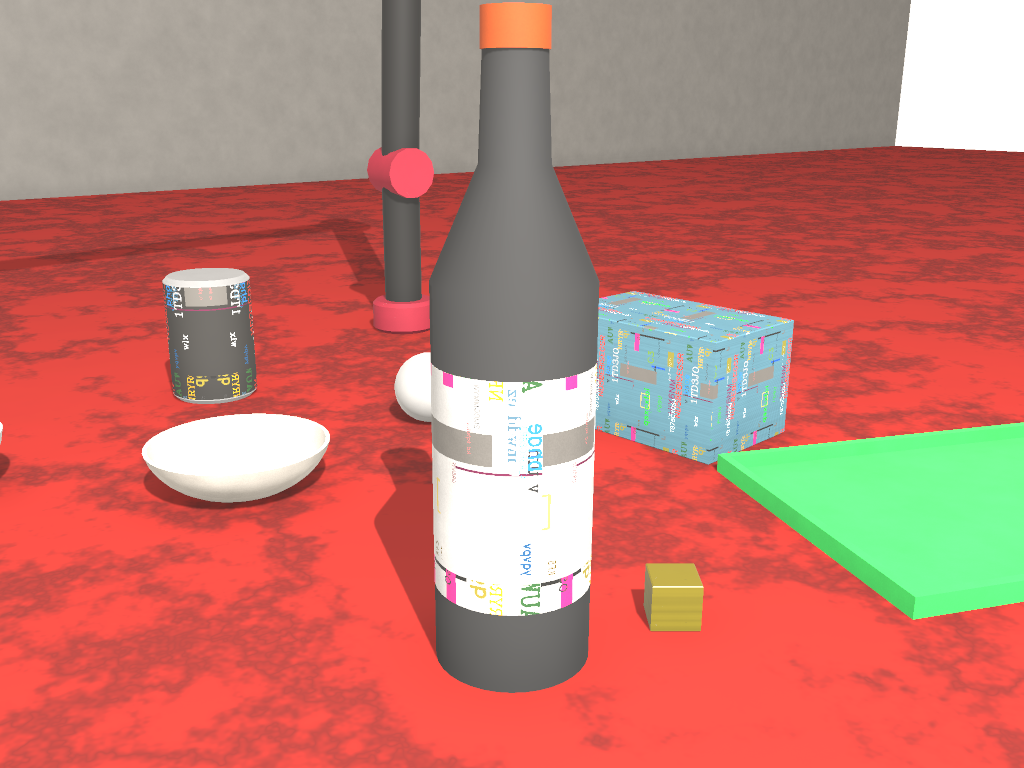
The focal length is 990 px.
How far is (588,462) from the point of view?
44.9 centimetres

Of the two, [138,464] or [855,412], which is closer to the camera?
[138,464]

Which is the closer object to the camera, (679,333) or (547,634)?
(547,634)

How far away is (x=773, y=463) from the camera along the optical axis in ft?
2.401

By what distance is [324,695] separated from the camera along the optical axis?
45.6 cm

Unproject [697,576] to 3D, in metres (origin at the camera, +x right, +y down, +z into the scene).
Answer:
(0.096, 0.100, 0.514)

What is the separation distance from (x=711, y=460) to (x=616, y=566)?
0.617 ft

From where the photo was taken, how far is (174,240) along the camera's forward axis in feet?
5.953

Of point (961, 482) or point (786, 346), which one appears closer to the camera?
point (961, 482)

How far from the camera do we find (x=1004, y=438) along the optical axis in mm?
787

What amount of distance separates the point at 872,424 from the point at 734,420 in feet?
0.511

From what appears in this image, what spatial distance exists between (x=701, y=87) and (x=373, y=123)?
1579mm

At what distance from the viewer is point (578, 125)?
3626mm

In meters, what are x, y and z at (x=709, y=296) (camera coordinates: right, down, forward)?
(0.268, -0.119, 1.344)

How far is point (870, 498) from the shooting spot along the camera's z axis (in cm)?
67.2

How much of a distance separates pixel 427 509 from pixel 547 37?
0.346 meters

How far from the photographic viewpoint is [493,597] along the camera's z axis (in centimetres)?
44.6
